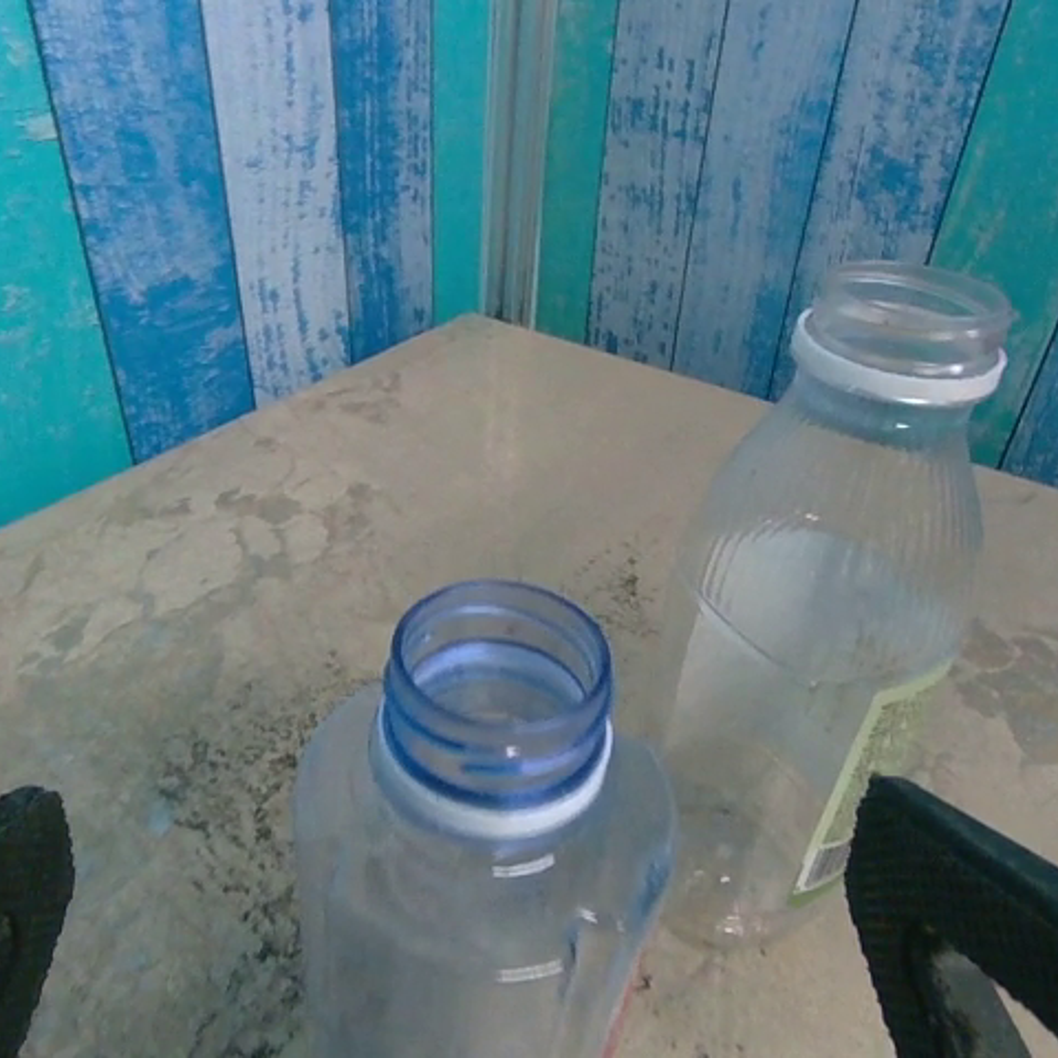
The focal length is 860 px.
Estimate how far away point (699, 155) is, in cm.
60.7
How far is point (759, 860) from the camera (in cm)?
23.9
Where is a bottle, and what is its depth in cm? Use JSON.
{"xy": [483, 838], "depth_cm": 10.5}
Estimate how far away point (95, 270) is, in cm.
45.7
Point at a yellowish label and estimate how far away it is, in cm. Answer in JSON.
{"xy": [884, 737], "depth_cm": 20.8}
